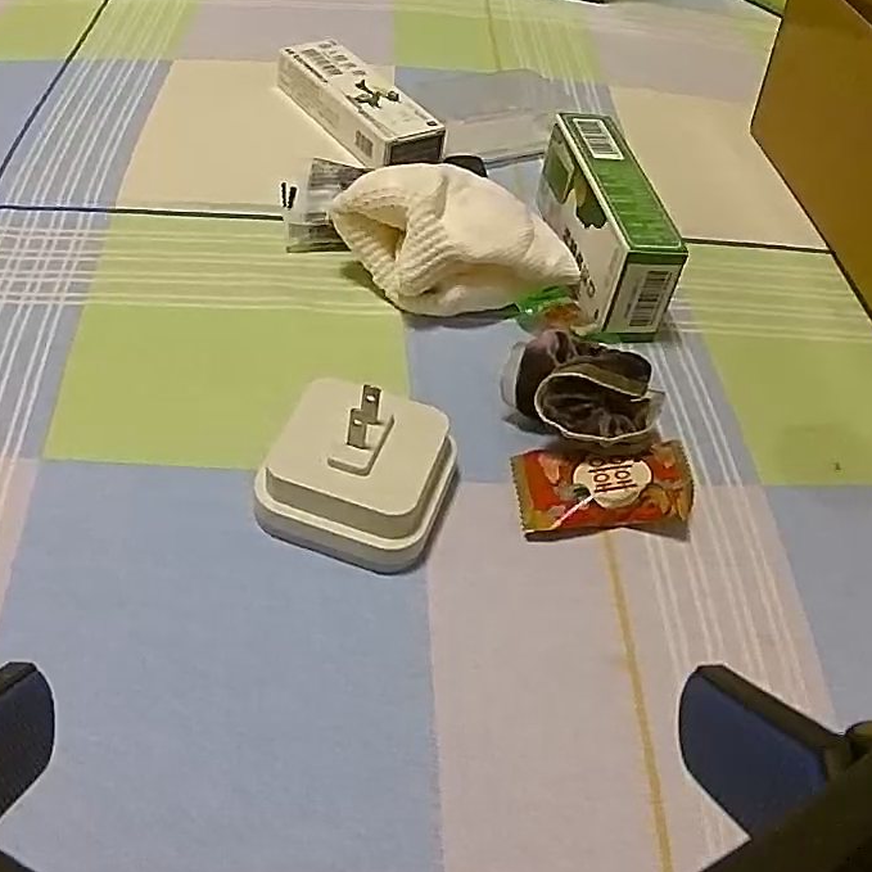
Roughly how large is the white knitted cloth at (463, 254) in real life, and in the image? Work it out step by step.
Physical size ≈ 7.9 cm
Edges: (395, 166), (502, 305)
Size in pixels = √((502 - 395)² + (305 - 166)²) = 175 px
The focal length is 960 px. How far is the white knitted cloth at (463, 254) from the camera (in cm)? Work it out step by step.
Depth = focal length × physical size / size in pixels = 960 × 7.9 / 175 = 43.3 cm
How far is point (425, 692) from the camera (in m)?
0.307
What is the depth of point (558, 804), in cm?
28.2
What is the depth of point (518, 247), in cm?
42.0
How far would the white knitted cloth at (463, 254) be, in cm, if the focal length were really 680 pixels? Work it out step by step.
Depth = focal length × physical size / size in pixels = 680 × 7.9 / 175 = 30.7 cm
